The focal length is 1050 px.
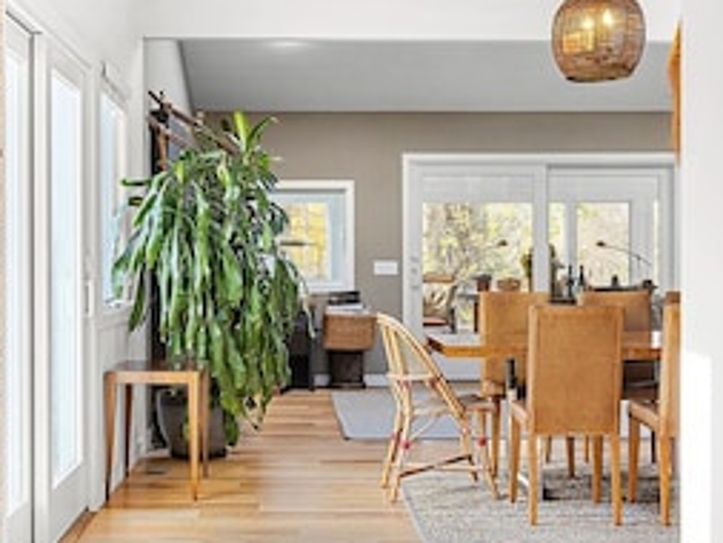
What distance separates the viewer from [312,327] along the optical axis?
9.22m

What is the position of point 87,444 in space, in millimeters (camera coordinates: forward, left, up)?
(4591, 1211, -762)

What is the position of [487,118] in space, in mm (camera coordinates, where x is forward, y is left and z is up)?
(9631, -1140, 1394)

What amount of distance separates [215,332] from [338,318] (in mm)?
4080

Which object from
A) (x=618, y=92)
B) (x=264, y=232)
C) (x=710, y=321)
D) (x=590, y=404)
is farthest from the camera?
(x=618, y=92)

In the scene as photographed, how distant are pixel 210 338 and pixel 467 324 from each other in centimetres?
490

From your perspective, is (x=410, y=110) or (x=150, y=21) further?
(x=410, y=110)

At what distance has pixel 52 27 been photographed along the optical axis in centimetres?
383

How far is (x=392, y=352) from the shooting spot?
17.0 feet

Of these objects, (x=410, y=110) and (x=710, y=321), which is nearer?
(x=710, y=321)

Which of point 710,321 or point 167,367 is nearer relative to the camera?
point 710,321

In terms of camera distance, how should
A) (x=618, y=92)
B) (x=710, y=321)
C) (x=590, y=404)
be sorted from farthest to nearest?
(x=618, y=92)
(x=590, y=404)
(x=710, y=321)

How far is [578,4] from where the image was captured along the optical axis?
3919 mm

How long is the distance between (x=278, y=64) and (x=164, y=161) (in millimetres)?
2399

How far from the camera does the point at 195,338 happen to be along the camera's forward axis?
5.09 metres

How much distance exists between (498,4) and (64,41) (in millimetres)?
3029

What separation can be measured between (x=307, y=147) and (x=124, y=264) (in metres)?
4.65

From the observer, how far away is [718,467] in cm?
206

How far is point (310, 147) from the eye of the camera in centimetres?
957

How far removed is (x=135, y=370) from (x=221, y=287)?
0.65 metres

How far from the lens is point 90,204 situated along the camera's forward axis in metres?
4.62

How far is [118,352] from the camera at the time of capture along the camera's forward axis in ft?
17.3

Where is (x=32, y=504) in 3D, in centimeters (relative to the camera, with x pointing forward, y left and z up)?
(375, 119, -84)
